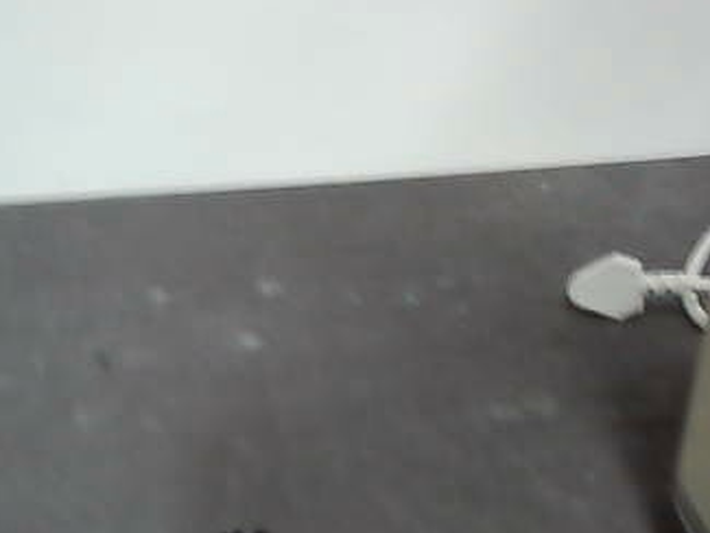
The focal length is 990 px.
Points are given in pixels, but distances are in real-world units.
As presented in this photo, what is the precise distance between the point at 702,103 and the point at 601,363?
14.91 inches

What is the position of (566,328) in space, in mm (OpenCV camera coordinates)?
(109, 33, 527)

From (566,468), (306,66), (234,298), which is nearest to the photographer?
(566,468)

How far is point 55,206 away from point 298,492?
39.6cm

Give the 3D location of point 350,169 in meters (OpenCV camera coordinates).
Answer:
(-0.004, -0.073, 0.764)

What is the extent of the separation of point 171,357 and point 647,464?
0.227 meters

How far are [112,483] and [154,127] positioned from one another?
387 millimetres

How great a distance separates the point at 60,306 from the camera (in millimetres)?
546

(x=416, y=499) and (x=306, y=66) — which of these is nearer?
(x=416, y=499)

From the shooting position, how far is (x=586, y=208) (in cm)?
69.7

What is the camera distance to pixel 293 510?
0.375 metres

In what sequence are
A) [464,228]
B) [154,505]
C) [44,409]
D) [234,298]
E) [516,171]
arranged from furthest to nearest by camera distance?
1. [516,171]
2. [464,228]
3. [234,298]
4. [44,409]
5. [154,505]

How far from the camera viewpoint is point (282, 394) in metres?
0.458

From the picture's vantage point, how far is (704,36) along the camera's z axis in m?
0.780

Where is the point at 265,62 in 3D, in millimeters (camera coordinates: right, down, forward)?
(-64, -145, 722)

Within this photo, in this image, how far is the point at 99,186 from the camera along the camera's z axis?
0.729 m

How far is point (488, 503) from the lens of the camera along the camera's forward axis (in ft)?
1.260

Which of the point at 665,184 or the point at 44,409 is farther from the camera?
the point at 665,184

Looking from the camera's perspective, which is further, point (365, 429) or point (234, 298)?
point (234, 298)

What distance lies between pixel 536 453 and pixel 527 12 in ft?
1.378

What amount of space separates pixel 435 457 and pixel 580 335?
0.142m

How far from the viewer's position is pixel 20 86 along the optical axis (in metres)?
0.691

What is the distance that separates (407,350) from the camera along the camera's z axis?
1.653 ft
